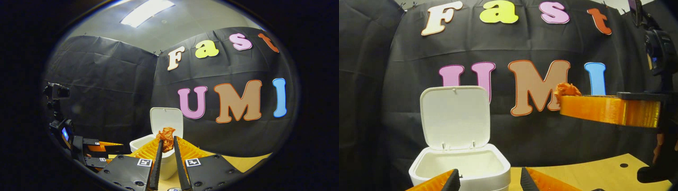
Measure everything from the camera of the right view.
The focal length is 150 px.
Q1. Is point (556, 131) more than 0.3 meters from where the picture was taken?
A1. Yes

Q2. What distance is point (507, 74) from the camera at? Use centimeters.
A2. 68.5 centimeters

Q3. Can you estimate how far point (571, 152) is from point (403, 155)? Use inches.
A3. 39.7 inches

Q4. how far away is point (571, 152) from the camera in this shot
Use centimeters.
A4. 67.5 centimeters

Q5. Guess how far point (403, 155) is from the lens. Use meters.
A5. 0.613 meters

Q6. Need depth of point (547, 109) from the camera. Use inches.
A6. 26.9 inches

